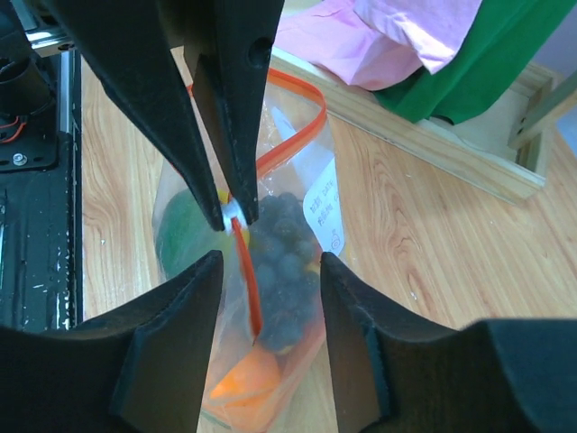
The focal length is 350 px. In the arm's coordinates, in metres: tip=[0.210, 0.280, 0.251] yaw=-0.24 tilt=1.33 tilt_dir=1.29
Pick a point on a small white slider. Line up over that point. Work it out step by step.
Small white slider: pixel (233, 213)
Where the gripper would land: (238, 335)
Offset right in the picture ≈ -0.018 m
Offset up in the picture ≈ 0.017 m
Picture right, in the arm's axes = (cos(yaw), sin(yaw)) = (cos(-0.24), sin(-0.24)) = (0.971, -0.238)
Picture up, in the arm's axes = (-sin(yaw), cos(yaw)) = (0.238, 0.971)
Move = offset right × picture right + offset up × picture up = -0.018 × (0.971, -0.238) + 0.017 × (0.238, 0.971) = (-0.013, 0.021) m
Target = tip + move = (0.210, 0.280) + (-0.013, 0.021) = (0.197, 0.301) m
Length of the move = √((-0.013)² + 0.021²) = 0.025 m
Lined up already (within 0.02 m)? 0.025 ≥ 0.02, so no
